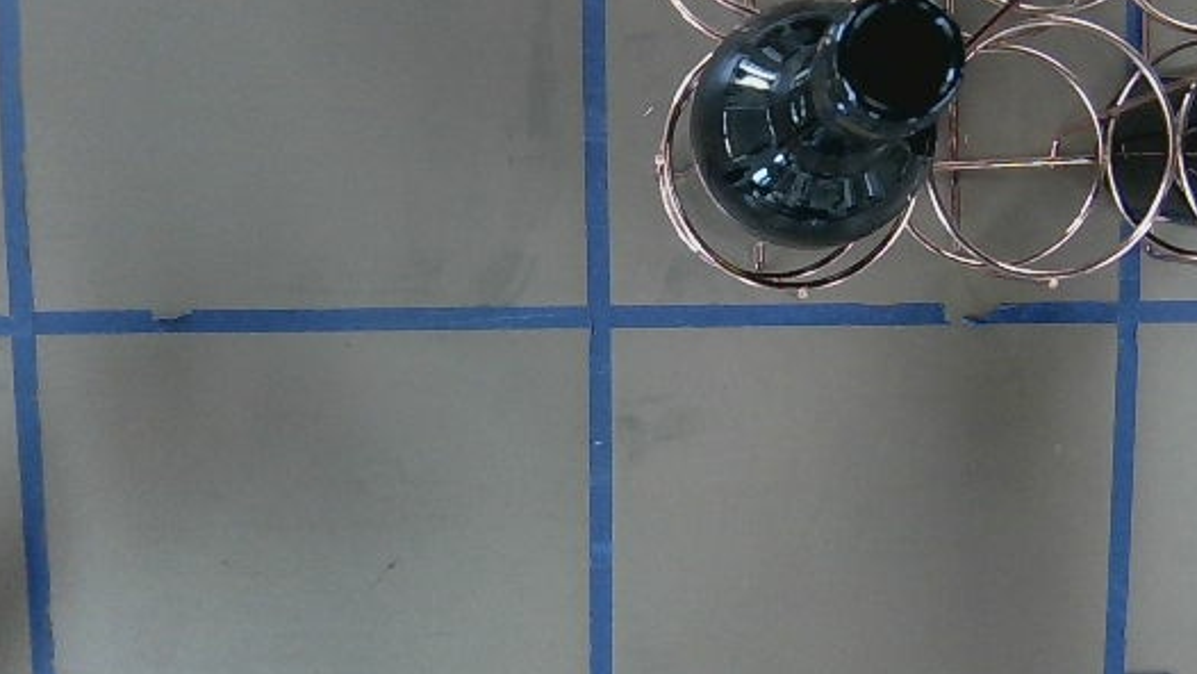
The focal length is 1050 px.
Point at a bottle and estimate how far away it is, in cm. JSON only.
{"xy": [824, 94], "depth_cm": 21.8}
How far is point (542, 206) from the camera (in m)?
0.45
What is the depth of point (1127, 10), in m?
0.46
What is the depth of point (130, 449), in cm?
45.2
